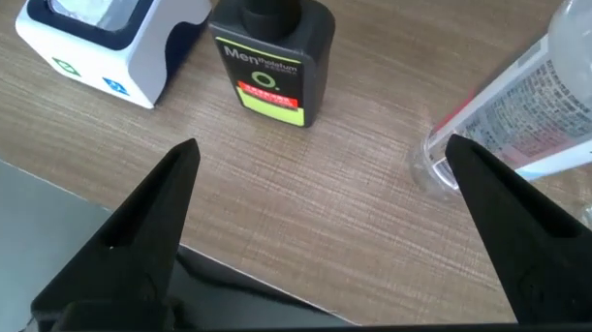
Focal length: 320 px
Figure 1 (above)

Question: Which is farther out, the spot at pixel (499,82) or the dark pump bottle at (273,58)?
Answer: The dark pump bottle at (273,58).

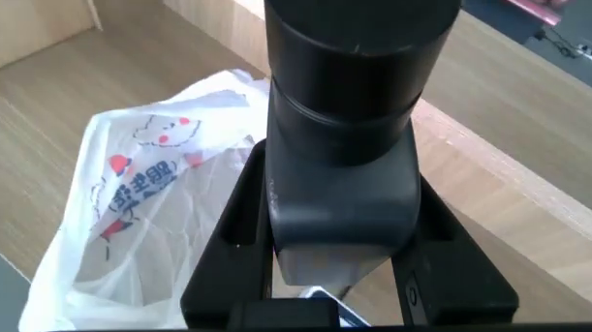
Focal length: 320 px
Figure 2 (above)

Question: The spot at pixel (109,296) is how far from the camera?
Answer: Maybe 369 millimetres.

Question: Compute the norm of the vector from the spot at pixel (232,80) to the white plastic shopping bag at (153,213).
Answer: Approximately 206 millimetres.

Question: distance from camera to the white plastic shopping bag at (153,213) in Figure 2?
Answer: Close to 424 millimetres.

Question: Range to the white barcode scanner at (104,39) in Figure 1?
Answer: Around 209 millimetres.

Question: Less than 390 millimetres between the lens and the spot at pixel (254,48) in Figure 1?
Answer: yes

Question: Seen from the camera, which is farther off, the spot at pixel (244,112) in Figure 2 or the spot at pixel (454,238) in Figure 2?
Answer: Farther: the spot at pixel (244,112) in Figure 2

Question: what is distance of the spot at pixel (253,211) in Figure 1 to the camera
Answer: Depth: 237 millimetres.

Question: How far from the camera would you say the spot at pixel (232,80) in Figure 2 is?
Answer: Maybe 381 millimetres.

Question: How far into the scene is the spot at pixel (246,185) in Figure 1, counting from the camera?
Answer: I'd say 242 millimetres.

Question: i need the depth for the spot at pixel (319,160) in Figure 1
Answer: The camera is 248 millimetres from the spot at pixel (319,160) in Figure 1.

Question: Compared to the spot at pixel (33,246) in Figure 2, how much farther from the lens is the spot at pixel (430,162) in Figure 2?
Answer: by 139 millimetres

